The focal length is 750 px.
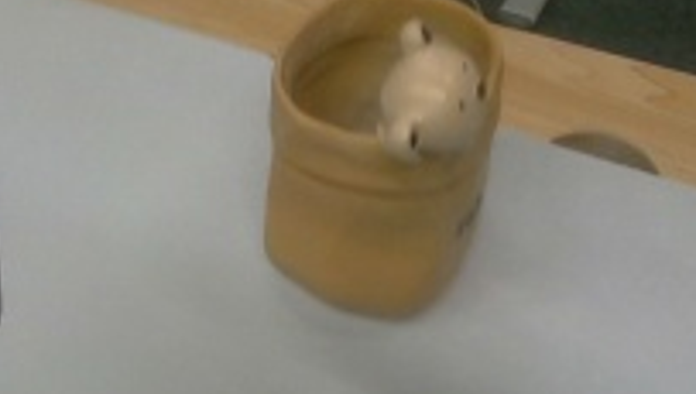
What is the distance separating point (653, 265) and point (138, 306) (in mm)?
181

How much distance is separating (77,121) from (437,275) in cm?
17.3

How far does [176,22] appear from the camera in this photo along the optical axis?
399 millimetres

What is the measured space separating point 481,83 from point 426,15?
0.225ft

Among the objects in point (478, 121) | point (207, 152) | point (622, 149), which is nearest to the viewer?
point (478, 121)

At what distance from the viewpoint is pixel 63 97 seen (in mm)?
325

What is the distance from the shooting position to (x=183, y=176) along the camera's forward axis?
296 mm

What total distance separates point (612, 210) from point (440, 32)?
0.328 ft

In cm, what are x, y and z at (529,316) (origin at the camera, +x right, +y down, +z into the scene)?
(6.0, 4.0, 25.9)

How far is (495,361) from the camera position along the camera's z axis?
248 mm

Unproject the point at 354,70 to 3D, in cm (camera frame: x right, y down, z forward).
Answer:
(0.2, -4.4, 25.8)

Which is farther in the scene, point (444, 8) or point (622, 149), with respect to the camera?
point (622, 149)

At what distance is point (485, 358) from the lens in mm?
248

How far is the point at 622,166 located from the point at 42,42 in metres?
0.276

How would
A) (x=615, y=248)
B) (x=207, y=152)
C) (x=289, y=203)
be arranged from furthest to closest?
(x=207, y=152), (x=615, y=248), (x=289, y=203)

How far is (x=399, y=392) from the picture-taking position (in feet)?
0.785

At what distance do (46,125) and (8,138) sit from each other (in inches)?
0.65

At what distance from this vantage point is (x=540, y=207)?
0.291 m

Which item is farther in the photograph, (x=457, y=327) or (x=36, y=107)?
(x=36, y=107)

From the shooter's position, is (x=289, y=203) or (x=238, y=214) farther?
(x=238, y=214)

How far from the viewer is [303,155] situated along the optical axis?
214 mm

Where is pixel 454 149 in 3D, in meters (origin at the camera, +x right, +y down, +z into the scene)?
(0.026, -0.012, 0.192)

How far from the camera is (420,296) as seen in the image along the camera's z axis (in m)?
0.245
